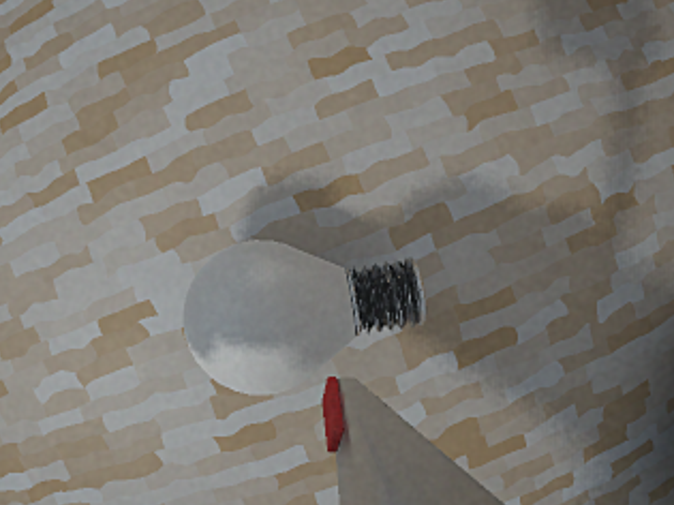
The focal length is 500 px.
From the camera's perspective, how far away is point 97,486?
20.9cm

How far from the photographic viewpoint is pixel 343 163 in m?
0.21

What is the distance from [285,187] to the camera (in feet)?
0.68

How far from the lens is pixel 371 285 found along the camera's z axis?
0.17m

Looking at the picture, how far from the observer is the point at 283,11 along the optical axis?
205mm

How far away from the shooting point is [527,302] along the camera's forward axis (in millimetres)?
214

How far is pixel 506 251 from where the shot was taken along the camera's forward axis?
8.39 inches

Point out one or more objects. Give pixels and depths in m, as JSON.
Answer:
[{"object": "bulb", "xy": [289, 313], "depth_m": 0.156}]

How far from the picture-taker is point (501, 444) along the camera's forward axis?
0.710 ft
